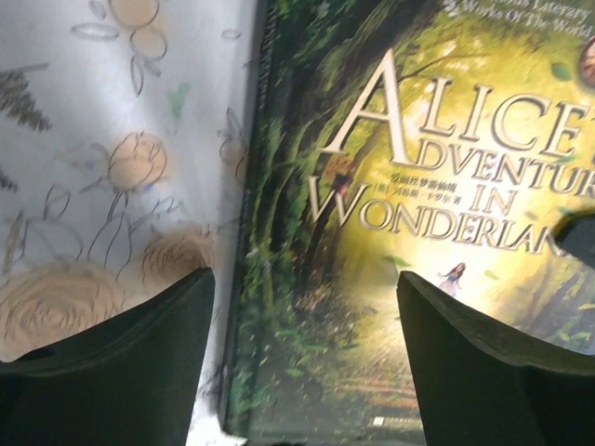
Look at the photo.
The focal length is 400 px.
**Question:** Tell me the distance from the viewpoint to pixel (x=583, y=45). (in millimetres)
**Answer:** 125 mm.

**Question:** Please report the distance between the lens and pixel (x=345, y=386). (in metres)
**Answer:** 0.176 m.

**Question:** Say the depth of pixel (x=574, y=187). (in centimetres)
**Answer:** 14.2 cm.

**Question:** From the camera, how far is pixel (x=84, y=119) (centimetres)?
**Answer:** 11.5 cm.

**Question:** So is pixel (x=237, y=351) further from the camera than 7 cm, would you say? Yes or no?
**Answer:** Yes.

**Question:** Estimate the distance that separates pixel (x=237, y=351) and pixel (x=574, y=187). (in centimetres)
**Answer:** 14.6 cm.

